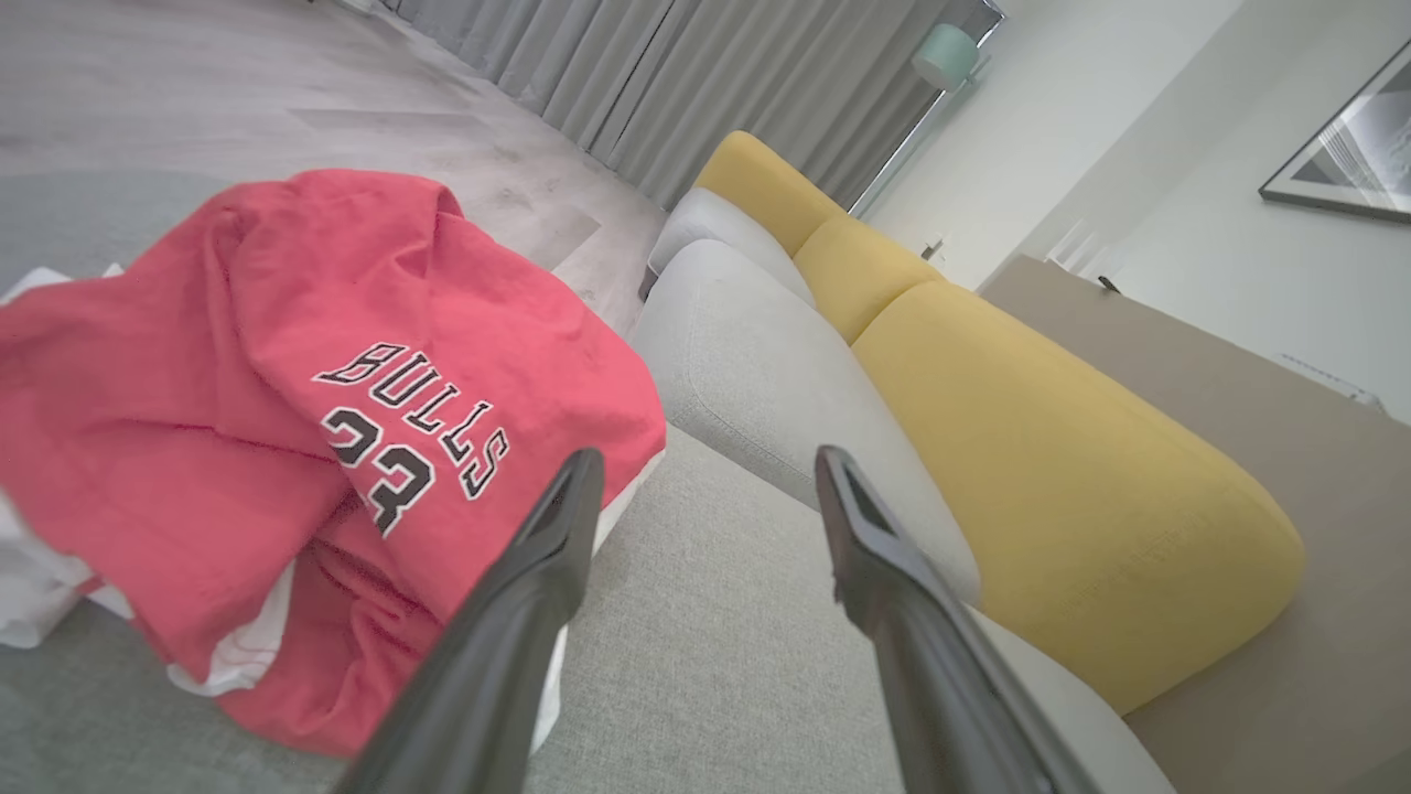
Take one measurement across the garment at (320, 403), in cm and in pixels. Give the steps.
Physical span ≈ 17.1 cm
Edge pixels: (128, 601), (485, 235)
Span in pixels = √((485 - 128)² + (601 - 235)²) = 511 px
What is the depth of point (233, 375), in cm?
15.1
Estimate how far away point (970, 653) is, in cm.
6.4
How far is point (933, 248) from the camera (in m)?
2.268
